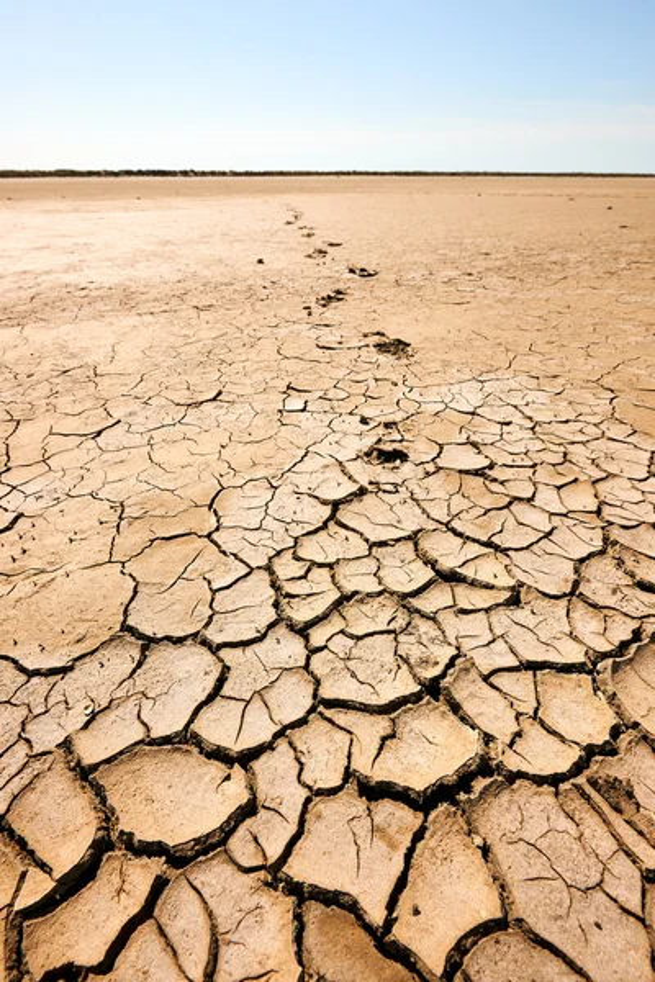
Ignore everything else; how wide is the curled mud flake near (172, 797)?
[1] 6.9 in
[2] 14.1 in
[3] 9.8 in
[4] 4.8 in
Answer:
3
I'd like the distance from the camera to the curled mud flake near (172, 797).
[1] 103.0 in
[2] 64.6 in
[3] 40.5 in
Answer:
3
